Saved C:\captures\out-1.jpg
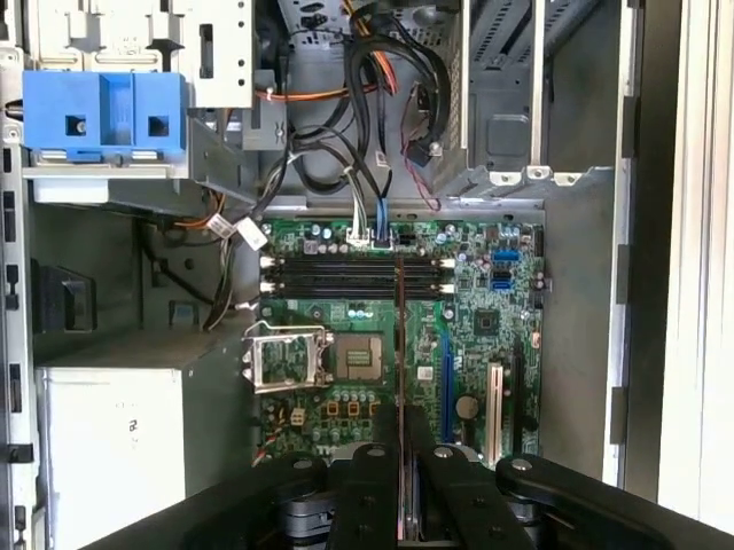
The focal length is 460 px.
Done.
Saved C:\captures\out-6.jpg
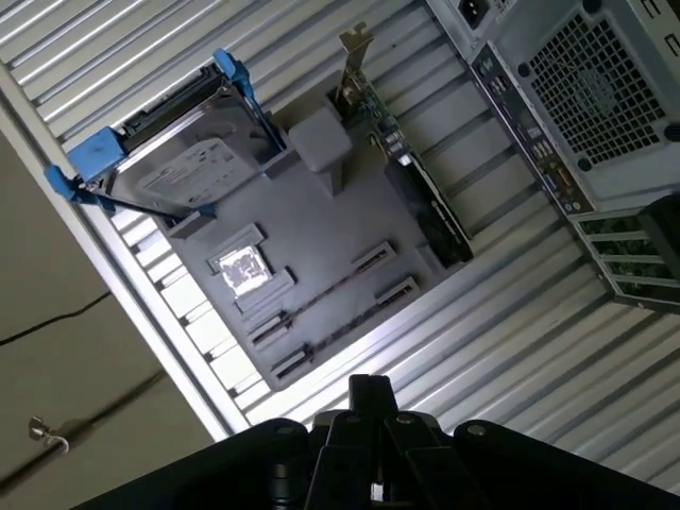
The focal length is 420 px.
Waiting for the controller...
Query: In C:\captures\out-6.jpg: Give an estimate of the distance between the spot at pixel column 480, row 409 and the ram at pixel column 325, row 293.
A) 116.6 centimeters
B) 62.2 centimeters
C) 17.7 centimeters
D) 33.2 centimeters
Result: C
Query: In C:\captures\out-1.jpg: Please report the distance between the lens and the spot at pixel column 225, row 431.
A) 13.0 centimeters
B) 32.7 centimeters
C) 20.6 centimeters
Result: B
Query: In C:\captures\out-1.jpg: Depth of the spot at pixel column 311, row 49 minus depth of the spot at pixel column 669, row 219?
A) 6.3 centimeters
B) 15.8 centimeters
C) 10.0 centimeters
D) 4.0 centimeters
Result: B
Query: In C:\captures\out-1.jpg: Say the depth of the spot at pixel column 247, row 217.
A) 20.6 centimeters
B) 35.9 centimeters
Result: B
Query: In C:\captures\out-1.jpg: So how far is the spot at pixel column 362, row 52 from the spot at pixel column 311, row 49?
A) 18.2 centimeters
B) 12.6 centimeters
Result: B
